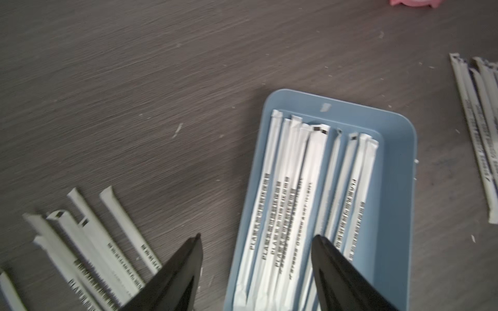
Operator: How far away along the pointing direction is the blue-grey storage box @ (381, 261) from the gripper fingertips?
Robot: About 0.070 m.
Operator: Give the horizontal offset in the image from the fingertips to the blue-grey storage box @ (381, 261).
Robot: 0.158 m right.
